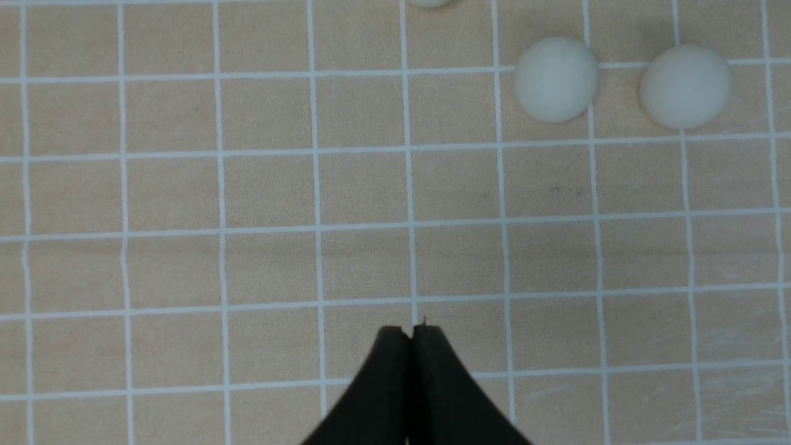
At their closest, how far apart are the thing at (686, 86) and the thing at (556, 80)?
0.027 meters
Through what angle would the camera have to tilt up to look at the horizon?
87 deg
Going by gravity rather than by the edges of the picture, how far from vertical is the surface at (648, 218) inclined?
90 deg
